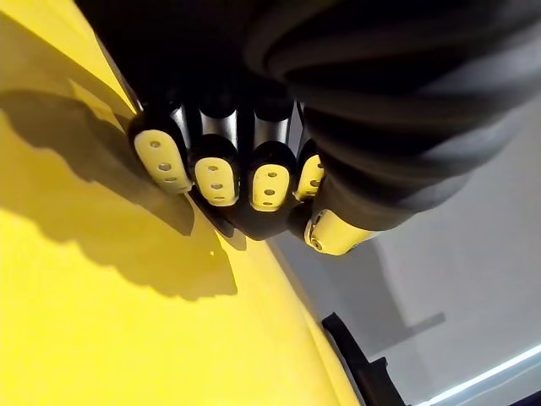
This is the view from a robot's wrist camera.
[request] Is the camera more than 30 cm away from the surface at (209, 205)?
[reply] no
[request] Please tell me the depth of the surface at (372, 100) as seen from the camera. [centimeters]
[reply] Somewhere near 4.5 cm.
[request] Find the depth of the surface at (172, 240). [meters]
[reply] The surface at (172, 240) sits about 0.087 m away.
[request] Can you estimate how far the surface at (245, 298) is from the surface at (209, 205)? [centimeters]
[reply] About 6.3 cm, straight-line.
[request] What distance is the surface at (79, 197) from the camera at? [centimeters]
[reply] Maybe 6.1 cm.
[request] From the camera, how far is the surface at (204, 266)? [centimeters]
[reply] It's about 10.2 cm away.
